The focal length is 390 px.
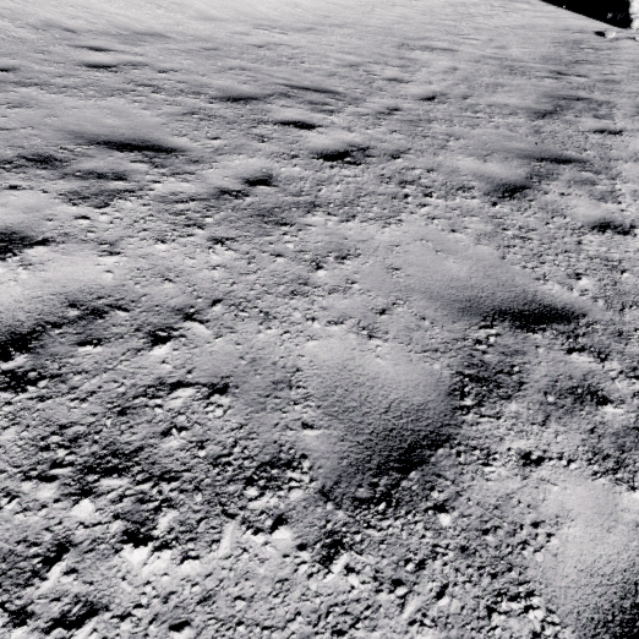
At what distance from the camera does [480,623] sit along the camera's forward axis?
5.04 feet

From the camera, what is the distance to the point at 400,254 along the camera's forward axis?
3402 mm

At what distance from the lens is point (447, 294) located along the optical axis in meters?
3.06

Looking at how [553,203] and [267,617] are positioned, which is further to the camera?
[553,203]

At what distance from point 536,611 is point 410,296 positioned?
1.91 m

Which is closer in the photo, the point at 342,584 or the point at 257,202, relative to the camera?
the point at 342,584

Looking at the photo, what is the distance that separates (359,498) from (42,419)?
1.52 m

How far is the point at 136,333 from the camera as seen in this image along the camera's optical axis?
7.53ft

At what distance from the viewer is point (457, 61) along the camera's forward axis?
10068 mm

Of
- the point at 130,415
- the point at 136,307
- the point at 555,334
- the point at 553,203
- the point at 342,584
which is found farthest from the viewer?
the point at 553,203

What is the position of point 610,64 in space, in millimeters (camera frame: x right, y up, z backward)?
(8281, 7309, -11089)

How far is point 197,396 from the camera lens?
2052mm

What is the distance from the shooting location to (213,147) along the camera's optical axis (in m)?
4.39

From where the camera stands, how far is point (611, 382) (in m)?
2.61

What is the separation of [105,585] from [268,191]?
334cm

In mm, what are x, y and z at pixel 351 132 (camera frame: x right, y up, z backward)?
(463, 2722, -5602)

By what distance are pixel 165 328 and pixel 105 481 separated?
3.06 ft

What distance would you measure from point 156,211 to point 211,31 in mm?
8416

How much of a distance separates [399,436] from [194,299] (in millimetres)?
1545

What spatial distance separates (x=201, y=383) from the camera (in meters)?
2.11

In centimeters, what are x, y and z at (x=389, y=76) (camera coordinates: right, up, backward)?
(152, 532, -839)

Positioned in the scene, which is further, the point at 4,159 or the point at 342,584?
the point at 4,159

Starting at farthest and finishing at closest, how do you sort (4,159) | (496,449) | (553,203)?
(553,203) > (4,159) > (496,449)
